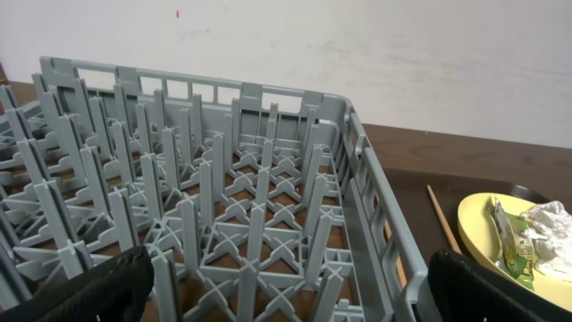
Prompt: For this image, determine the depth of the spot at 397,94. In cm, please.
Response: 58.7

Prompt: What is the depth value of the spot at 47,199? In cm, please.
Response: 21.6

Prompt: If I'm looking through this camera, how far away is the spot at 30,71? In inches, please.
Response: 22.3

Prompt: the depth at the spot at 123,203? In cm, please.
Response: 21.8

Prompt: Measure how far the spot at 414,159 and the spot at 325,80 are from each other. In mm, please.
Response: 224

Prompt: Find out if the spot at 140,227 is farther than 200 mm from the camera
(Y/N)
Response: Y

